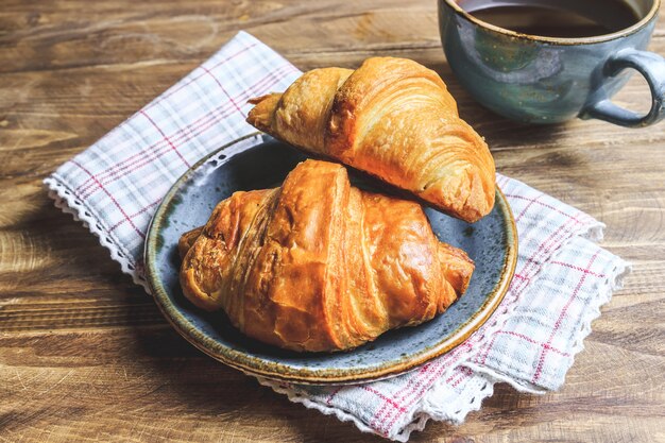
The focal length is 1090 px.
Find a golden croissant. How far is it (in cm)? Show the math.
Pixel: (320, 262)
Opposite edges: (182, 254), (471, 269)
Apparent size = sqrt((471 - 182)**2 + (269 - 254)**2) = 289 px
Real size ~ 12.4 cm
Distance = focal length * real size / apparent size = 1090 * 12.4 / 289 = 46.8 cm
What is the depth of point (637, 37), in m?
0.58
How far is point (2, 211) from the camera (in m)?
0.60
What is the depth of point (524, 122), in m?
0.64
